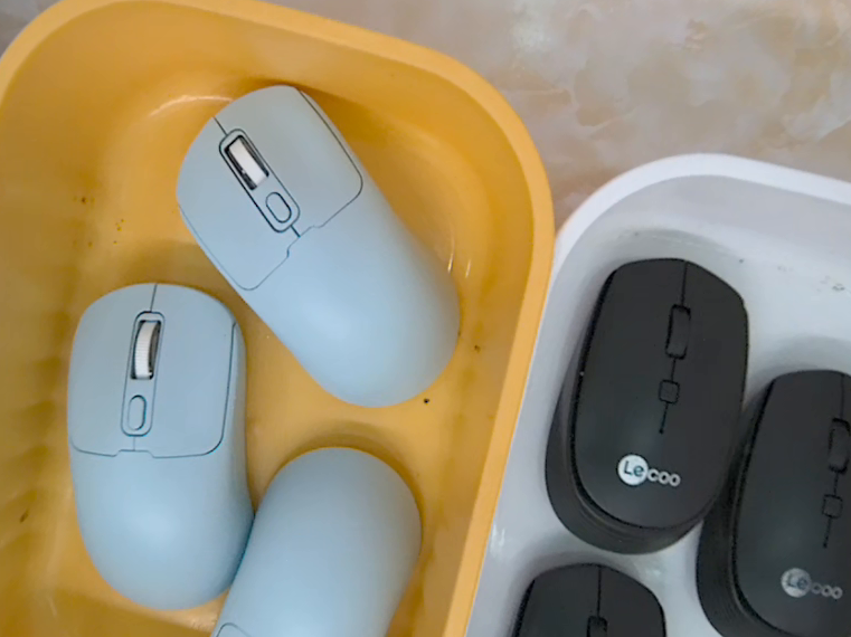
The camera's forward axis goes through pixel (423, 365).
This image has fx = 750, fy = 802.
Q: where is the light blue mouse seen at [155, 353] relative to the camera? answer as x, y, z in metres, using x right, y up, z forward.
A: (-0.084, -0.003, 0.244)
